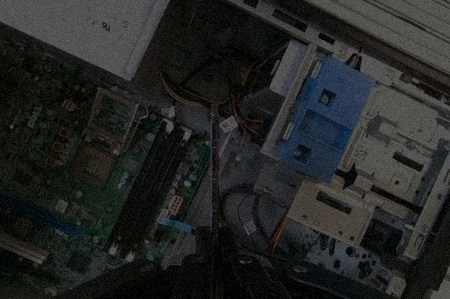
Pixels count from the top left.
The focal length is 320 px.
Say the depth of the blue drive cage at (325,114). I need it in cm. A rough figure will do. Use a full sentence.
Seen from the camera, the blue drive cage at (325,114) lies at a depth of 22 cm.

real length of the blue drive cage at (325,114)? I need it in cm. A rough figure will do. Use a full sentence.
Tip to tip, the blue drive cage at (325,114) measures about 8 cm.

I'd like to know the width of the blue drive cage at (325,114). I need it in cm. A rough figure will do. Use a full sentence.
The width across the blue drive cage at (325,114) works out to 5 cm.

